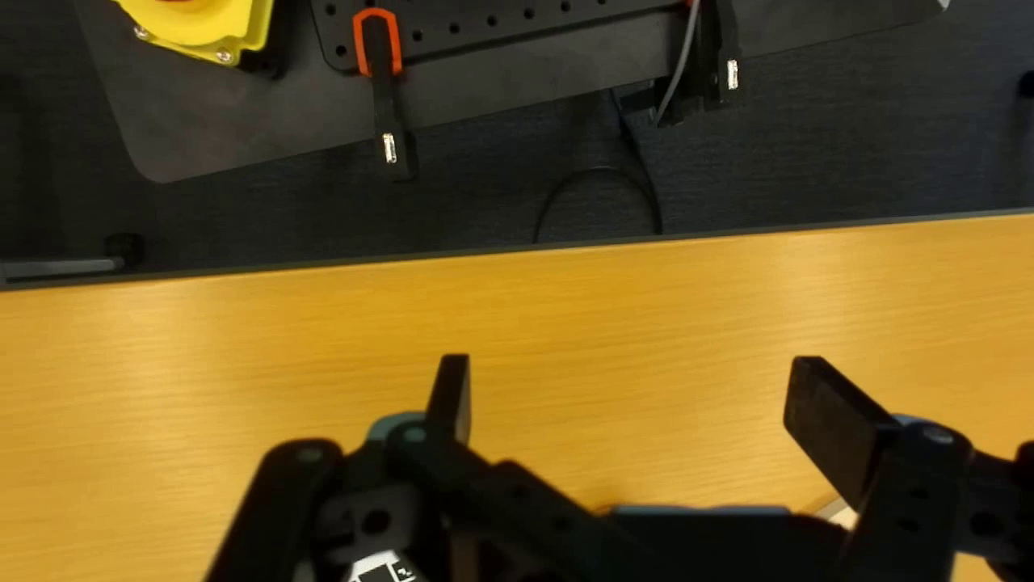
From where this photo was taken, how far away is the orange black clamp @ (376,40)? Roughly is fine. It's 39 centimetres away.
